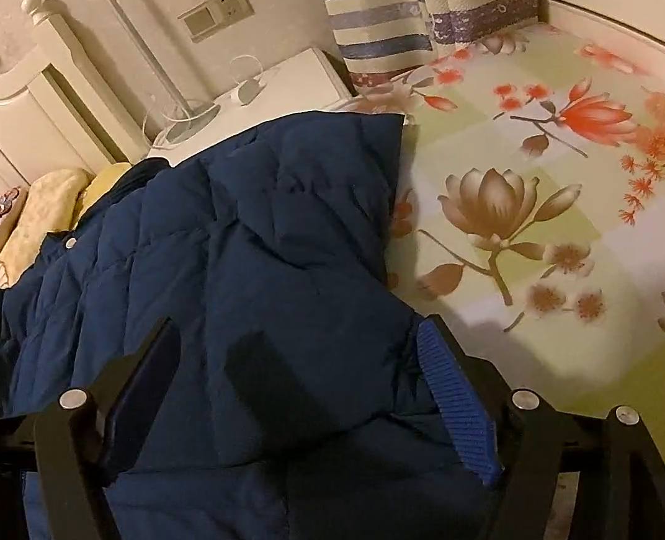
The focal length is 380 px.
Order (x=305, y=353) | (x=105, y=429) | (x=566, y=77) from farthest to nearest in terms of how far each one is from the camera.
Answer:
(x=566, y=77)
(x=305, y=353)
(x=105, y=429)

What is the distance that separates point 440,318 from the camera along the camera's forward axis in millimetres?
114

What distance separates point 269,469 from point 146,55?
0.948 metres

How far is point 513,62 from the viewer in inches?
9.31

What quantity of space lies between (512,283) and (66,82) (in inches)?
43.99

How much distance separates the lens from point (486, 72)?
24.3 centimetres

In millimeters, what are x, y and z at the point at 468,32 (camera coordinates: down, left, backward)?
(-190, -117, -256)

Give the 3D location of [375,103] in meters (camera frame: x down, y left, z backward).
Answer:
(-0.129, -0.036, -0.277)

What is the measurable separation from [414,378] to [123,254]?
18.4cm

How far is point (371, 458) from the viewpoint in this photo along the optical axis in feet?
0.373

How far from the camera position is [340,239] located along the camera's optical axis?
0.157 metres

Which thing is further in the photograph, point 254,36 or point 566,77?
point 254,36

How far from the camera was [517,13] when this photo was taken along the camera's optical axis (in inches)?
9.75

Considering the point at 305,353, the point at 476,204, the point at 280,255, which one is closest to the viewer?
the point at 305,353

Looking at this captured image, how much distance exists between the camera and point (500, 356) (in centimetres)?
13.4

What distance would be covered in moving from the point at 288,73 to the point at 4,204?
87.0 centimetres

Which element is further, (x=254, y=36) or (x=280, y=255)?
(x=254, y=36)

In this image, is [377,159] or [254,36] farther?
[254,36]

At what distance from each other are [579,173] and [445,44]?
7.69 inches

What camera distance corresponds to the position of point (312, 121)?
0.222 meters

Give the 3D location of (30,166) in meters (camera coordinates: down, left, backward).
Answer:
(-0.298, 0.942, -0.888)

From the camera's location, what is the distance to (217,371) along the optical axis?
5.57 inches

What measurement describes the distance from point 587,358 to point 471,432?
0.245ft
